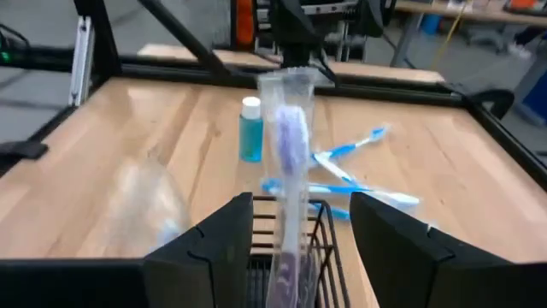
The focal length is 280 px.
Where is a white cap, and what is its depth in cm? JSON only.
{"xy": [251, 102], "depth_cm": 33.5}
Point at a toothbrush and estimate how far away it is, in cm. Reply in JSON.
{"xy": [399, 200], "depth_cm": 33.0}
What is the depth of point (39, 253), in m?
0.256
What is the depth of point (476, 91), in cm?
54.5
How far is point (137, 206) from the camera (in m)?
0.306
